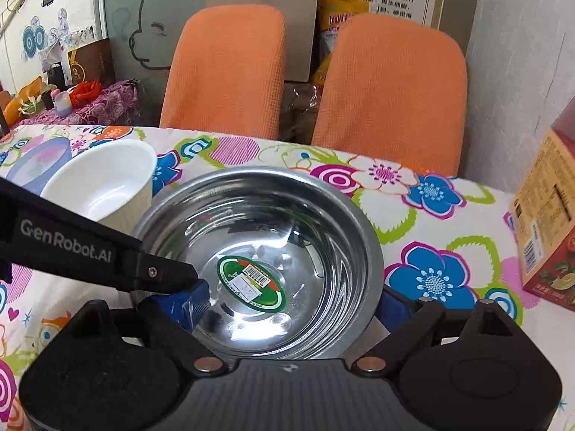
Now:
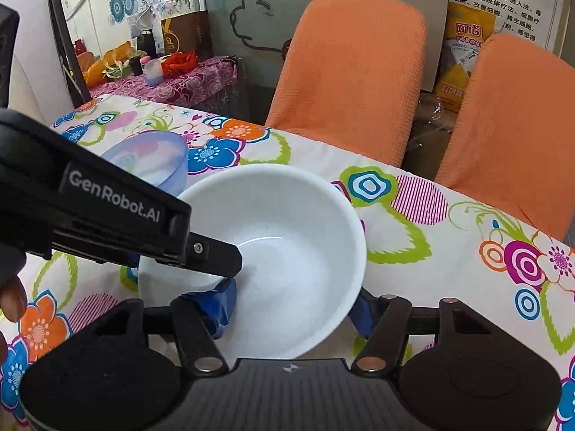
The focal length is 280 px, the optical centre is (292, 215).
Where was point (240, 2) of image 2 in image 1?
[137, 26]
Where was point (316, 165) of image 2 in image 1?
[161, 143]
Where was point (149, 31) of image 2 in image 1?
[59, 64]
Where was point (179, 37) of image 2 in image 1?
[84, 67]
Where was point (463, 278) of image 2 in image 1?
hidden
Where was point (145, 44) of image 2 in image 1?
[55, 77]
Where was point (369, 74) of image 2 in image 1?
[237, 74]
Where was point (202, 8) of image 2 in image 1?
[104, 36]
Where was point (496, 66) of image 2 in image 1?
[353, 44]
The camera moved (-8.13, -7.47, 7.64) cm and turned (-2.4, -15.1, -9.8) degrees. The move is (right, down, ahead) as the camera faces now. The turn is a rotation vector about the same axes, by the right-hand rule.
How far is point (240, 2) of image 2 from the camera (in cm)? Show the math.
Same point in image 1: (137, 26)
Lens distortion: too large to triangulate
Depth by eye ≈ 112.5 cm
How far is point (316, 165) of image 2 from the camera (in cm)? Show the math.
Same point in image 1: (161, 143)
Lens distortion: too large to triangulate
Depth by eye ≈ 26.0 cm
